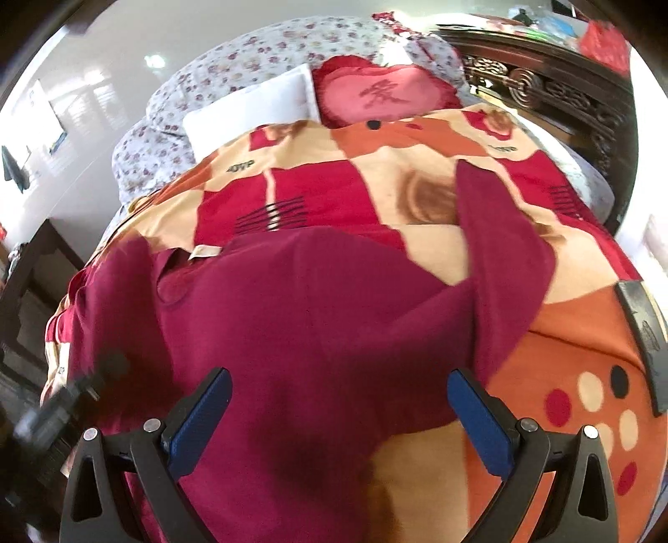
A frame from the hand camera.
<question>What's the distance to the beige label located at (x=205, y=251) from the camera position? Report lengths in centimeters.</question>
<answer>27.1 cm</answer>
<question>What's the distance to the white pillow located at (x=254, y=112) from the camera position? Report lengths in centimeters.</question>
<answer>53.9 cm</answer>
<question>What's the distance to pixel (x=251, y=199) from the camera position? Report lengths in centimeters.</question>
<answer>34.6 cm</answer>
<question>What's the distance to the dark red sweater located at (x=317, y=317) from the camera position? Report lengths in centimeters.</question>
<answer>17.2 cm</answer>
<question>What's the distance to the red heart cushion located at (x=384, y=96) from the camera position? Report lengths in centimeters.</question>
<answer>52.8 cm</answer>
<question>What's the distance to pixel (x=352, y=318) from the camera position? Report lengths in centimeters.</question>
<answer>17.3 cm</answer>
